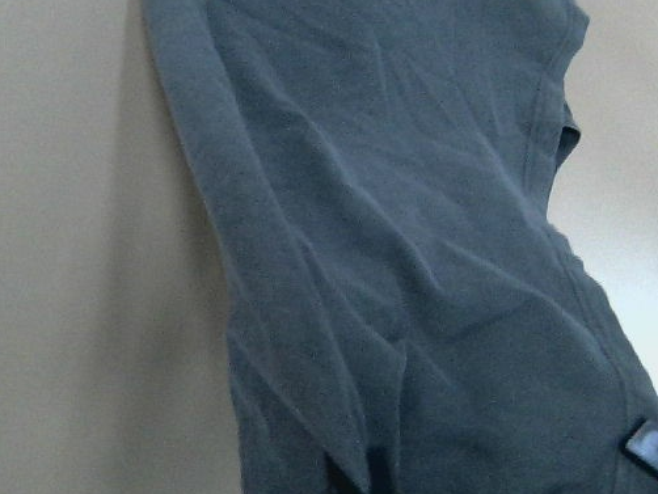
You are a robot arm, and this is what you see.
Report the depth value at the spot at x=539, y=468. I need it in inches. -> 8.0 inches
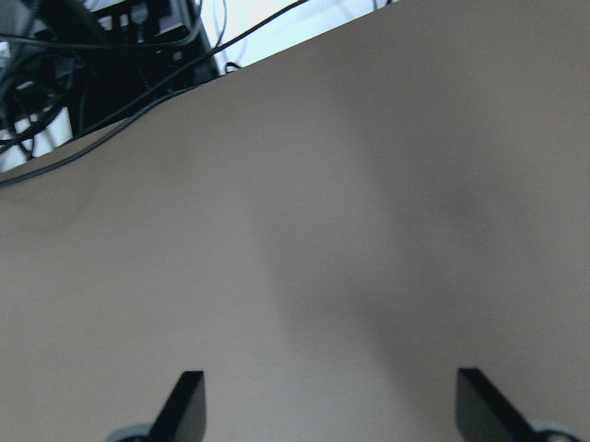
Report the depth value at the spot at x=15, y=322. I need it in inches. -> 16.4 inches
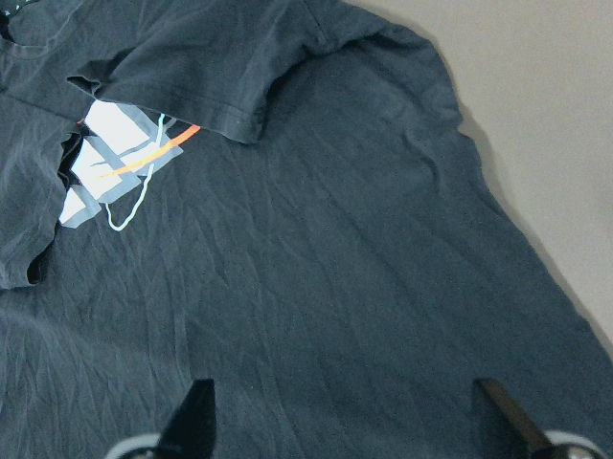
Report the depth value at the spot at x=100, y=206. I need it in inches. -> 14.2 inches
